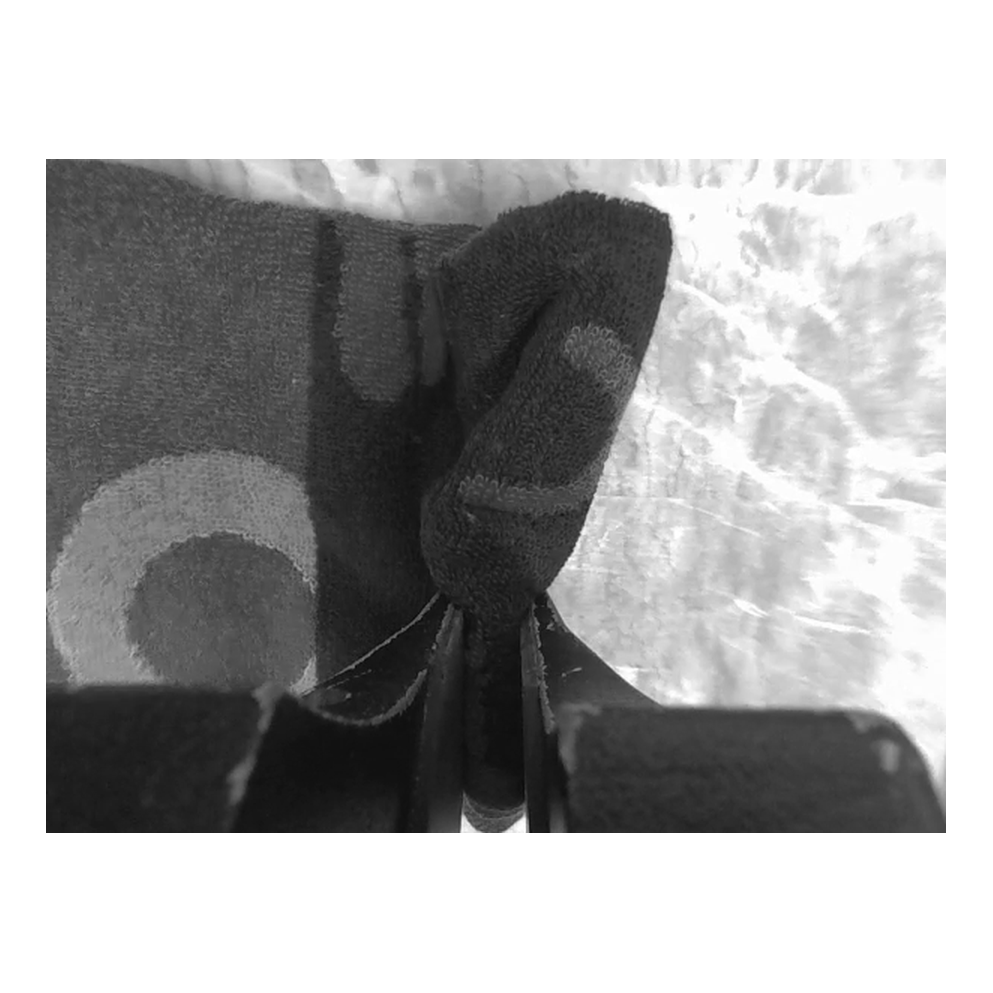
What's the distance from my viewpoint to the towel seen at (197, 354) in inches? 4.9
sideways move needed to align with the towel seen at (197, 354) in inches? left 2.5
